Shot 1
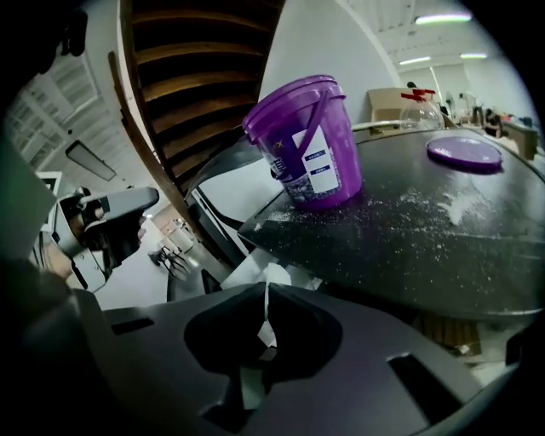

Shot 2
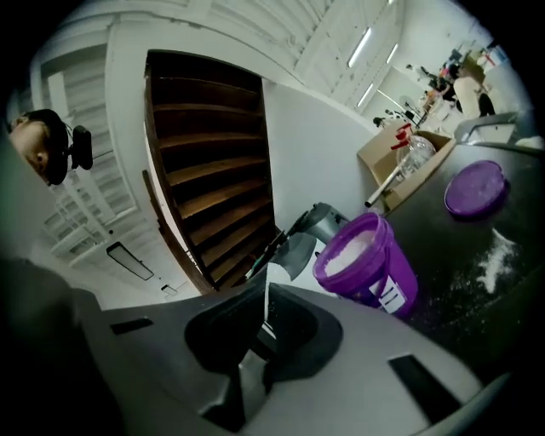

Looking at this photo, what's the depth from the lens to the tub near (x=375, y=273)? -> 13.6 cm
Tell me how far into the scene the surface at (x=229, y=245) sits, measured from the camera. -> 140.0 cm
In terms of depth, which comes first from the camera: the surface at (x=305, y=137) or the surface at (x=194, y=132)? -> The surface at (x=194, y=132)
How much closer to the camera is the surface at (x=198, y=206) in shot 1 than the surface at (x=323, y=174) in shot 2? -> 67.1 cm
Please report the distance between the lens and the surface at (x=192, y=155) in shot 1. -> 122.2 cm
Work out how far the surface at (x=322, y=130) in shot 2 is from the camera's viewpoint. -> 111.9 cm
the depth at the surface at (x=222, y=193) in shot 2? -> 120.6 cm
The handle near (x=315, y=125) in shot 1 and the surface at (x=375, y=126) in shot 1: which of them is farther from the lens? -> The surface at (x=375, y=126) in shot 1
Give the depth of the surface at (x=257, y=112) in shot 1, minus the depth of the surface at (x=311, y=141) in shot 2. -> -110.5 cm
